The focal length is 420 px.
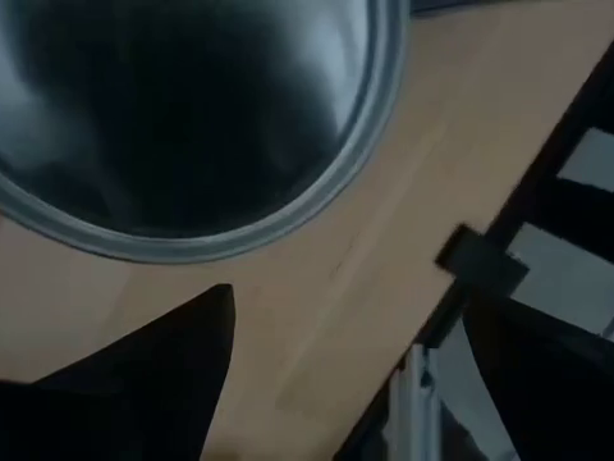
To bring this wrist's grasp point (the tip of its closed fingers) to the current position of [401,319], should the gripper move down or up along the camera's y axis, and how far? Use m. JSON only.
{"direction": "down", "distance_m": 0.027}

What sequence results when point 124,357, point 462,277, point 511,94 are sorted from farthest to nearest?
point 462,277, point 511,94, point 124,357

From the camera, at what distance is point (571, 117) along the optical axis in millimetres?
202

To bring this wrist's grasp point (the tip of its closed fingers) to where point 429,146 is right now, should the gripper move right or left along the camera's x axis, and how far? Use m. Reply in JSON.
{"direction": "right", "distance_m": 0.041}

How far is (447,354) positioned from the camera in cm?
23.5

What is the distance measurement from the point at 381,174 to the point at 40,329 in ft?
0.49

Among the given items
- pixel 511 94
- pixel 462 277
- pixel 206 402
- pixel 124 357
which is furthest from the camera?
pixel 462 277

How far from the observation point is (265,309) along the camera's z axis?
18.6 centimetres

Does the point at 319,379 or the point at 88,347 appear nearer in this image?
the point at 88,347

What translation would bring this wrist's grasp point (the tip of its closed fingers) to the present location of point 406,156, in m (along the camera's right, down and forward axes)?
(0.030, -0.052, 0.071)

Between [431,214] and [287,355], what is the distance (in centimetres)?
9.7

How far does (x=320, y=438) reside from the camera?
0.23 metres

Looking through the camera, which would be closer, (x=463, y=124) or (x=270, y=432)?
(x=463, y=124)

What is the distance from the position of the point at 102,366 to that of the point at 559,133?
0.729 feet

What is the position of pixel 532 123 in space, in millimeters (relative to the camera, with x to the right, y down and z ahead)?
(109, -52, 196)

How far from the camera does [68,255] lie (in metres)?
0.15

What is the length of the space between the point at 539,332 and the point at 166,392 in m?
0.07

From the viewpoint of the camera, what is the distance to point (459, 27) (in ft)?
0.55

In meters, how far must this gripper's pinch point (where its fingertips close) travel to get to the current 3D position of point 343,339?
0.10

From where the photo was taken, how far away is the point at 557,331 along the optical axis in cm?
7.6

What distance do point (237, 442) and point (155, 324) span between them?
160 millimetres

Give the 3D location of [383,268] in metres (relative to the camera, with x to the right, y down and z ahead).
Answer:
(0.037, 0.018, 0.199)

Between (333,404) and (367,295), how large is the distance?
67 millimetres

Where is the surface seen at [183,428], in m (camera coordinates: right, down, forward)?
(-0.022, 0.035, 0.074)

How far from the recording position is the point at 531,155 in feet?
0.66

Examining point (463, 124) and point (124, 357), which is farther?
point (463, 124)

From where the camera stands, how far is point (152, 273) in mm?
164
